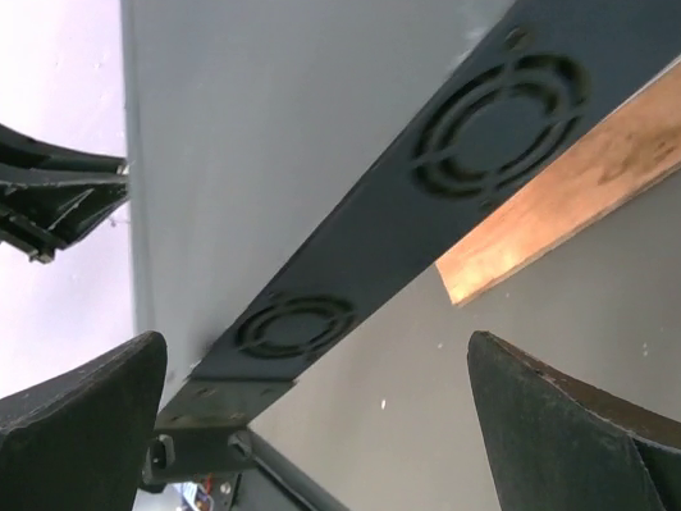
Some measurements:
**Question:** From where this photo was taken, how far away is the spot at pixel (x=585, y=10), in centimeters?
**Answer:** 8.6 centimeters

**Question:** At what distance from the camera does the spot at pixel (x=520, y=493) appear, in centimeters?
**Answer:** 10.9 centimeters

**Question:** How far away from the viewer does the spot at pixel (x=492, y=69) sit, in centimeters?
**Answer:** 9.1 centimeters

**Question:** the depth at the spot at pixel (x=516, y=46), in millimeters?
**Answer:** 88 millimeters

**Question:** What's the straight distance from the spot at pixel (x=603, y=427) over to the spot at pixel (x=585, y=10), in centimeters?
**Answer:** 6.9 centimeters

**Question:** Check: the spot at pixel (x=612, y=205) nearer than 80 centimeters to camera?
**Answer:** yes

